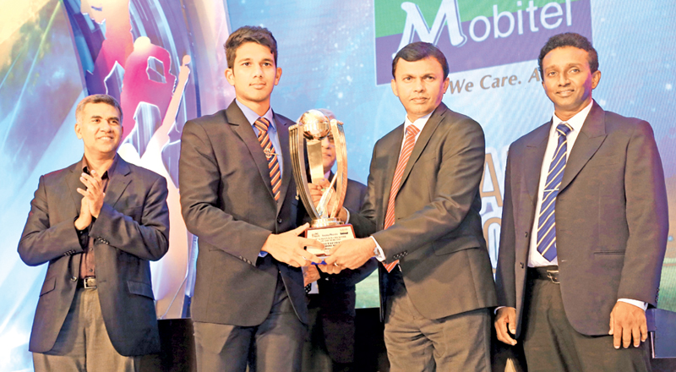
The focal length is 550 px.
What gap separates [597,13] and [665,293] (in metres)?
1.91

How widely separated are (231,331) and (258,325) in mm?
110

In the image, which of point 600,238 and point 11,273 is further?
point 11,273

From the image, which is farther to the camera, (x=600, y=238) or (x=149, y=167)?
(x=149, y=167)

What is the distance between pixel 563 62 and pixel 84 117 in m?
2.55

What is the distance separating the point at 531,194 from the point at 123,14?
4112mm

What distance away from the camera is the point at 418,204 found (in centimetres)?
239

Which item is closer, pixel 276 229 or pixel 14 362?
pixel 276 229

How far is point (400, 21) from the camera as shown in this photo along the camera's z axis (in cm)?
423

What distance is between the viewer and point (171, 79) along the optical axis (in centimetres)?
487

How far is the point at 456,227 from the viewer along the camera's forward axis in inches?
91.1

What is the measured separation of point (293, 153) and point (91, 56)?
11.4 ft

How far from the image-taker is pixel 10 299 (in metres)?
4.82

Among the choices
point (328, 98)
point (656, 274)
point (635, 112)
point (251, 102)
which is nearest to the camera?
point (656, 274)

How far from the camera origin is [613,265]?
2150 mm

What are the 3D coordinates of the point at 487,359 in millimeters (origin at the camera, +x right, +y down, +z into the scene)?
(607, 702, 2223)

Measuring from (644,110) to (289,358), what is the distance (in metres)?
2.89

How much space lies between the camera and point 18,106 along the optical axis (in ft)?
16.0

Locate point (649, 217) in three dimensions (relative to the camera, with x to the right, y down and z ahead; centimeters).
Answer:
(119, 12, 210)

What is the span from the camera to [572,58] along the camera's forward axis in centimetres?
242

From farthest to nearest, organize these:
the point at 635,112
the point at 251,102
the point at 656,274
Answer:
the point at 635,112 > the point at 251,102 > the point at 656,274

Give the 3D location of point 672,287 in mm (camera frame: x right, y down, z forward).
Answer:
(2119, 646, 3484)

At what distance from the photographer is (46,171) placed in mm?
4969
